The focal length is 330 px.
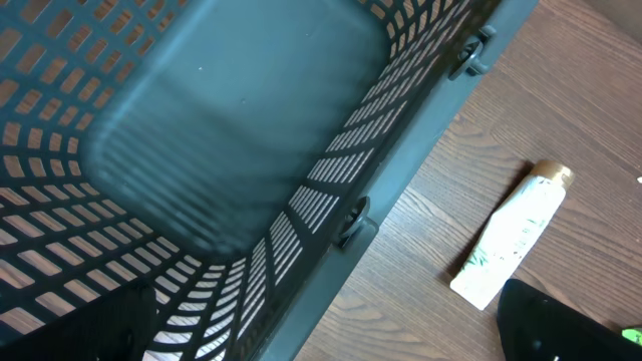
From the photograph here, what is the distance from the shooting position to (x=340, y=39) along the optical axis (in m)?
0.40

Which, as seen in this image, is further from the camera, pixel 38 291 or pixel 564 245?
pixel 564 245

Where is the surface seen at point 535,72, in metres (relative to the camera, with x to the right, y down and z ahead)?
(0.300, -0.155, 0.458)

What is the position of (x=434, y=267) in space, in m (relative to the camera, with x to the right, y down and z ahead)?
(0.149, 0.115, 0.436)

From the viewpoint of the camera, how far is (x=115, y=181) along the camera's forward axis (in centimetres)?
36.6

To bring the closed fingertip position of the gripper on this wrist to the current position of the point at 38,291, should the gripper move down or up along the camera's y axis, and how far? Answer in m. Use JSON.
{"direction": "down", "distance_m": 0.030}

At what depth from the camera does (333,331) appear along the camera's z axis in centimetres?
42.1

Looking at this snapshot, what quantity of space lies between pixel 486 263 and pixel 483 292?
0.124ft

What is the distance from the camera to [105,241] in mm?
281

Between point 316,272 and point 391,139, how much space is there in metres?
0.07

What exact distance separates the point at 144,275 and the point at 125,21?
24.6cm

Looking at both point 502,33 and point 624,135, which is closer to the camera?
point 502,33

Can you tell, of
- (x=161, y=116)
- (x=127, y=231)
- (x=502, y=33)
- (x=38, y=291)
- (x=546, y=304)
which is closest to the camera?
(x=546, y=304)

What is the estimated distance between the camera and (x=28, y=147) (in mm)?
294

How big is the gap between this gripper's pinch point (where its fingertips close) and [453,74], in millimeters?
111

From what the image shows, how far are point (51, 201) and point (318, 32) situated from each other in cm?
32.6

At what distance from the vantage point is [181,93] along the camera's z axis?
1.241ft

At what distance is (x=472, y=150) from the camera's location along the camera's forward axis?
0.45m

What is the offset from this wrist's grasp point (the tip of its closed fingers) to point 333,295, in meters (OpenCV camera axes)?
(0.005, 0.016, 0.046)

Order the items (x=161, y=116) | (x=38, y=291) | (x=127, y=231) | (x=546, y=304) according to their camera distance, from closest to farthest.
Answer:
(x=546, y=304), (x=38, y=291), (x=127, y=231), (x=161, y=116)

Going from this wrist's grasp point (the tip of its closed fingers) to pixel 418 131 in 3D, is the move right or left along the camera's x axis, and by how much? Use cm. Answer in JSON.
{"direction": "right", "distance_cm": 4.3}

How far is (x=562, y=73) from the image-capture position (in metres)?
0.46

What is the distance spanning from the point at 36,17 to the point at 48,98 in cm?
7.6

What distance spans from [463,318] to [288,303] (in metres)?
0.38

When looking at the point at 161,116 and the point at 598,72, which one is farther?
the point at 598,72

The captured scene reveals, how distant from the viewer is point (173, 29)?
0.37 meters

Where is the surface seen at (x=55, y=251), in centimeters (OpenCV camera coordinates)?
(-19.2, 5.0, 23.1)
